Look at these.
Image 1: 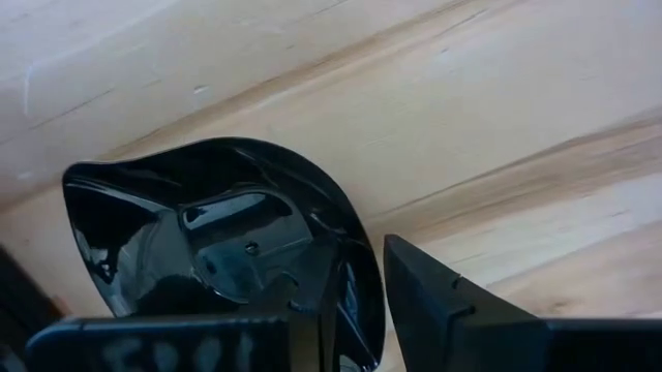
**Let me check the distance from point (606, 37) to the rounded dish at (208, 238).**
13.9 cm.

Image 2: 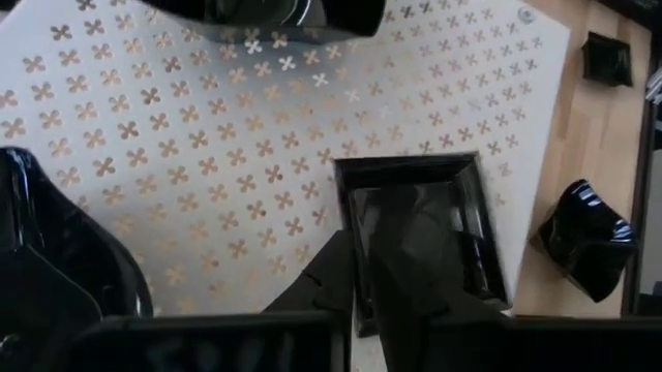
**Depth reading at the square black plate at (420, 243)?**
13.3 cm.

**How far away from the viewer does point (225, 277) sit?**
12.1 cm.

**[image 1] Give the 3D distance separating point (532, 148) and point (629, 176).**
3.7 cm.

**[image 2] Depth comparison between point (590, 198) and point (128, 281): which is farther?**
Point (590, 198).

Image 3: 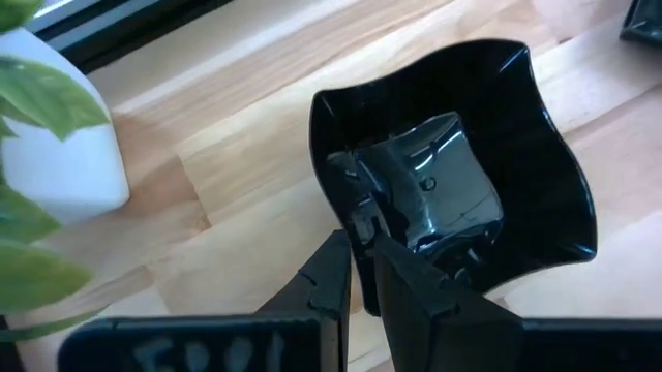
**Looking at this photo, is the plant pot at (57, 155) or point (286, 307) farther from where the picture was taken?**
The plant pot at (57, 155).

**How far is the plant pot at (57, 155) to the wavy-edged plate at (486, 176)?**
15.7 cm.

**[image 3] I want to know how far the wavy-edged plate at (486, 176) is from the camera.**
14.0 cm.

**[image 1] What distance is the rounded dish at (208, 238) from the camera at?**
11.4 cm.

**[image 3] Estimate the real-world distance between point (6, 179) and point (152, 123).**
7.8 cm.

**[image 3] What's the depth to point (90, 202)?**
12.5 cm.

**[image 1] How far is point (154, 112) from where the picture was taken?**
10.7 cm.

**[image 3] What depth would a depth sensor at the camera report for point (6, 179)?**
8.6 cm.

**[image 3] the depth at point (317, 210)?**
15.2 cm.

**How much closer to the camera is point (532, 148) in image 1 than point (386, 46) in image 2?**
4.9 cm.

